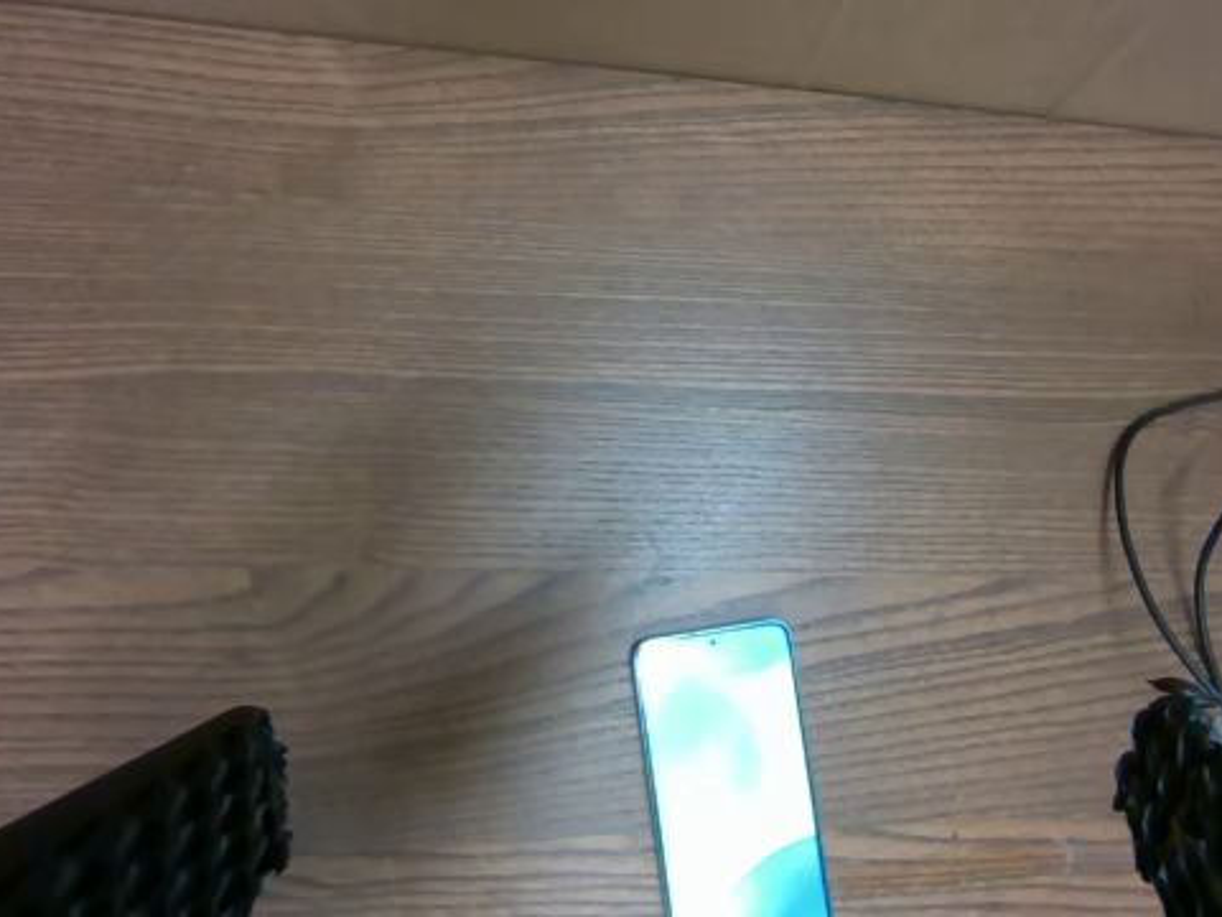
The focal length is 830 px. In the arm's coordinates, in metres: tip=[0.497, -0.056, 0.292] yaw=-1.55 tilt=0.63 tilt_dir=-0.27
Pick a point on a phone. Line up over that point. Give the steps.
Phone: at (716, 676)
Going straight down, the gripper lands at: (549, 620)
Gap right in the picture ≈ 0.078 m
Gap up in the picture ≈ -0.025 m
Picture right, in the arm's axes = (cos(yaw), sin(yaw)) = (cos(-1.55), sin(-1.55)) = (0.021, -1.000)
Picture up, in the arm's axes = (-sin(yaw), cos(yaw)) = (1.000, 0.021)
Move = gap right · picture right + gap up · picture up = 0.078 · (0.021, -1.000) + (-0.025) · (1.000, 0.021) = (-0.023, -0.079) m
New position = tip + move = (0.497, -0.056) + (-0.023, -0.079) = (0.474, -0.135) m
Length of the move = √((-0.023)² + (-0.079)²) = 0.082 m
Lined up before the move (within 0.02 m)? 0.082 ≥ 0.02, so no
